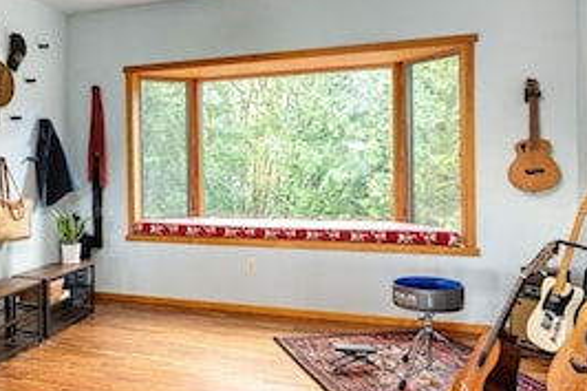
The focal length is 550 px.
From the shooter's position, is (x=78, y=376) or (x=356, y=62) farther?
(x=356, y=62)

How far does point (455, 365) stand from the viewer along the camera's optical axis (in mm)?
3769

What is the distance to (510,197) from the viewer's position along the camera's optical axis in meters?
4.47

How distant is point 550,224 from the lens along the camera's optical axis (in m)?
4.43

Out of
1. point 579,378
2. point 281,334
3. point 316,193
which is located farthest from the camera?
point 316,193

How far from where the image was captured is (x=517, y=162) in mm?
4400

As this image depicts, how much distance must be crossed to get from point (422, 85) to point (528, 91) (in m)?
0.76

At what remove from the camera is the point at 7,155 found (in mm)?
3957

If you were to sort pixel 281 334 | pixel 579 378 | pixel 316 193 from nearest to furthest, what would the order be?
pixel 579 378, pixel 281 334, pixel 316 193

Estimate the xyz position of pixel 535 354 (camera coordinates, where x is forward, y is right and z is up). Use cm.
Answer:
(414, 146, -101)

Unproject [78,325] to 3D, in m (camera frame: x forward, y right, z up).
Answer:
(4.10, -1.71, -1.04)

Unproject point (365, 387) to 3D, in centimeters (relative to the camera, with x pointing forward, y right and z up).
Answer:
(330, 34, -105)

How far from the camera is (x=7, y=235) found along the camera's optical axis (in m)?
3.69

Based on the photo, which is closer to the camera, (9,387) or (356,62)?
(9,387)

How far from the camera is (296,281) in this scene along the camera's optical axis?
184 inches

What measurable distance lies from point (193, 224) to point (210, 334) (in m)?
1.15

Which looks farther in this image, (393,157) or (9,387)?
(393,157)

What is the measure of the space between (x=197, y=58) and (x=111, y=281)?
2198 millimetres

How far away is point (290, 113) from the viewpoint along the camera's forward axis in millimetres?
5075

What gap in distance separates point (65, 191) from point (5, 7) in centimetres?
162

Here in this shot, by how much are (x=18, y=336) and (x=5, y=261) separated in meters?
0.62

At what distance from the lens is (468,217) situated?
4511 millimetres

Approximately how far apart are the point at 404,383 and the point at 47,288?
2.42m
